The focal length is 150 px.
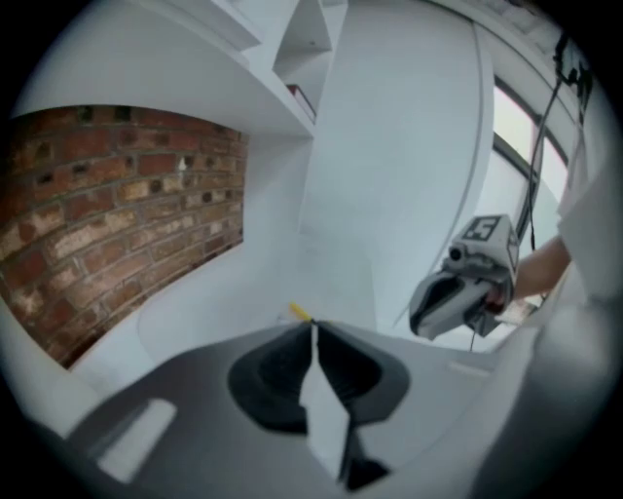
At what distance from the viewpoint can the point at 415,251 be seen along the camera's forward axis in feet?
2.346

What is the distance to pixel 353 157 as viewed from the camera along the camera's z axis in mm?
603

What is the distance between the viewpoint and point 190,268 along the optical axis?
0.428m

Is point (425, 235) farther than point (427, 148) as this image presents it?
Yes

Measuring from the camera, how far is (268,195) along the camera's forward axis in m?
0.491

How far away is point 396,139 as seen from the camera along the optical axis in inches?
20.54

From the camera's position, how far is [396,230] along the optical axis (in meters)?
0.697

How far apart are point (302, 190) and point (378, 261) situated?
585mm

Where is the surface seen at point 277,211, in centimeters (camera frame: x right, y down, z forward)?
(-12.1, -14.2, 50.9)

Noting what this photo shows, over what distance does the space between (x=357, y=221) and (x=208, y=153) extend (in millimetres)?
690

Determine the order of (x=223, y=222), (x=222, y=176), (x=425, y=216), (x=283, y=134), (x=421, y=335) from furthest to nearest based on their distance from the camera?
(x=425, y=216), (x=223, y=222), (x=222, y=176), (x=283, y=134), (x=421, y=335)

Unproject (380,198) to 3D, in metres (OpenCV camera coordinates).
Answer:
(0.332, -0.258, 0.653)

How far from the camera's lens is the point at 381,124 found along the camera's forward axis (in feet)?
1.668

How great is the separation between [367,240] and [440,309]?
672 mm

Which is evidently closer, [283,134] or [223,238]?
[283,134]

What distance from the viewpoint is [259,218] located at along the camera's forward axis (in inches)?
21.22

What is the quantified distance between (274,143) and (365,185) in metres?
0.450

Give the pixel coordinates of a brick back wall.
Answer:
(117, 215)
